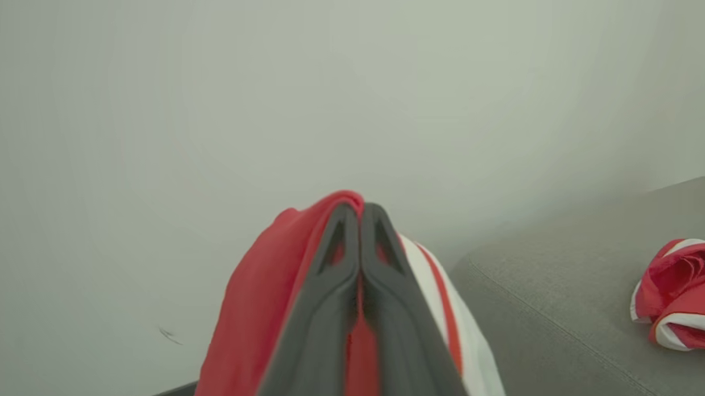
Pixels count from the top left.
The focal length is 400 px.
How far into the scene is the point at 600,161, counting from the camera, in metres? 1.183 metres, roughly.
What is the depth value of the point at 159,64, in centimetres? 59.3 centimetres or so.
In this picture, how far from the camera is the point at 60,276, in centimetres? Maybe 63.2 centimetres.
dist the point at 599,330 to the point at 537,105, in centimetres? I get 63.2 centimetres.
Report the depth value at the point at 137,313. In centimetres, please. The camera is 71.2 centimetres from the point at 137,313.
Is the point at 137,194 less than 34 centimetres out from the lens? No.
